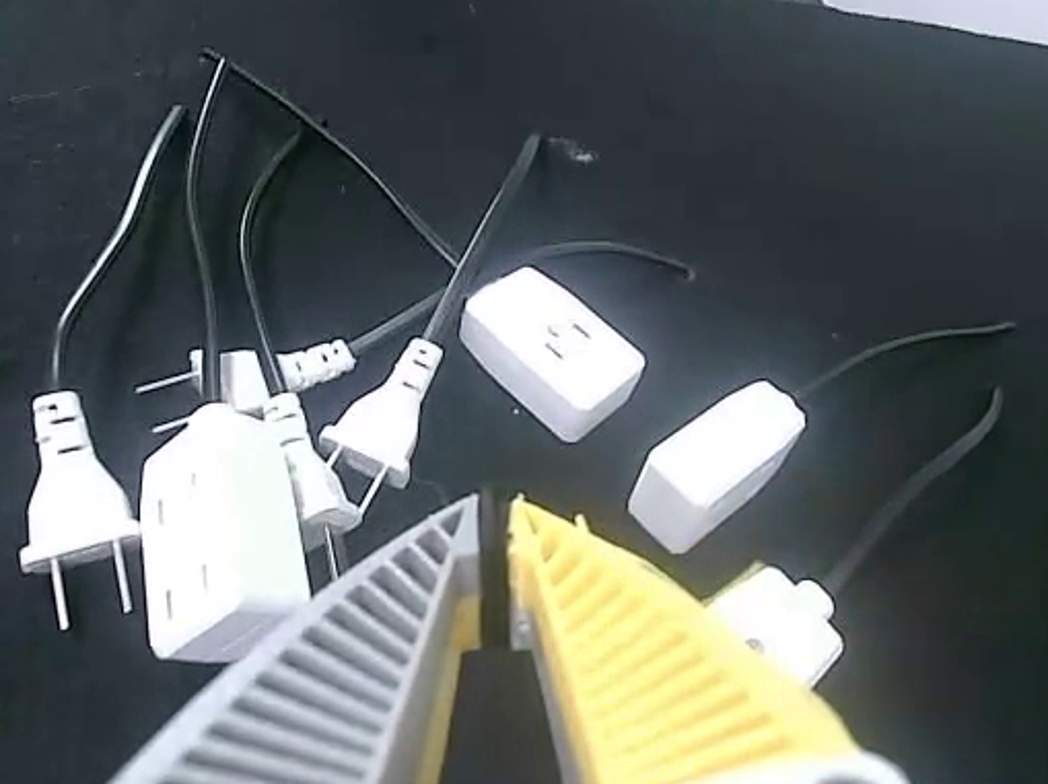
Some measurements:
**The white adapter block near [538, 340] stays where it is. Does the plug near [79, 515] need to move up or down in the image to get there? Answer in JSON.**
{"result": "up"}

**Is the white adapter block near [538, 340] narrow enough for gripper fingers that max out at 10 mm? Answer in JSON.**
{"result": false}

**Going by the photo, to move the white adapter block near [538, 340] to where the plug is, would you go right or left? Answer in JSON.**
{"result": "left"}

